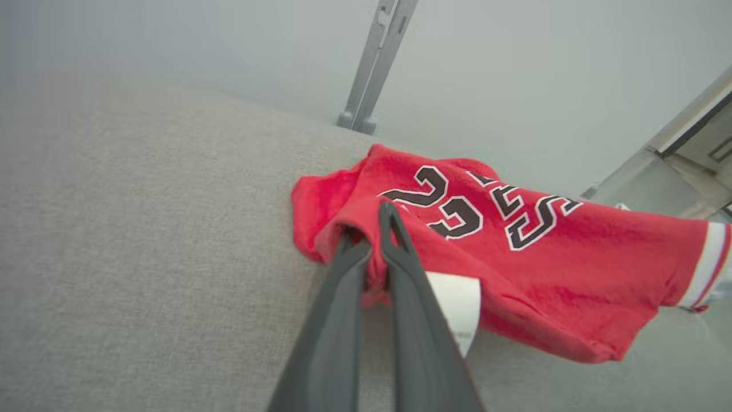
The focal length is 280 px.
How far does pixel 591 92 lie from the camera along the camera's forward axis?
0.782 m

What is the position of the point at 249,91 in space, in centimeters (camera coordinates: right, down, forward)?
(-29.8, -26.2, 70.4)

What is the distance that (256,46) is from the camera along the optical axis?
0.634 meters

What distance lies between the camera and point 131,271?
0.656 ft

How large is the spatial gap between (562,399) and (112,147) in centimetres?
49.7

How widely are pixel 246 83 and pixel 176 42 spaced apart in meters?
0.166

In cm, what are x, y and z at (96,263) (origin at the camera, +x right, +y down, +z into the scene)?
(-19.9, 5.1, 19.5)

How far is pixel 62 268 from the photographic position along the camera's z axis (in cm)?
18.6

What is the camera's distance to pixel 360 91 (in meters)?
0.730

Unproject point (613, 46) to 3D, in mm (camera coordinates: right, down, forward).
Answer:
(638, -383, 690)

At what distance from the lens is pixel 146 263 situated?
0.207 metres

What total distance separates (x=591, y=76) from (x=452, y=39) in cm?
42.9

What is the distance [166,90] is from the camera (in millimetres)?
365

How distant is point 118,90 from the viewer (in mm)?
337

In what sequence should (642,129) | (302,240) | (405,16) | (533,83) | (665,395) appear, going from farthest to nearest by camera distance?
(642,129)
(533,83)
(405,16)
(665,395)
(302,240)

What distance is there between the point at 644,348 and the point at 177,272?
1.726ft

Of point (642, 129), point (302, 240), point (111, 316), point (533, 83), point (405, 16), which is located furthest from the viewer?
point (642, 129)

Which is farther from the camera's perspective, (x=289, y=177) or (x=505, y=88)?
(x=505, y=88)

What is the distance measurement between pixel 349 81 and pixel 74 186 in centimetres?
59.4

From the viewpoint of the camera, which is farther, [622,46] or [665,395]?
[622,46]

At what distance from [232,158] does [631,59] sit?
1.012m

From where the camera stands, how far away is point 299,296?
0.752 feet

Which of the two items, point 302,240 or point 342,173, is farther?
point 342,173
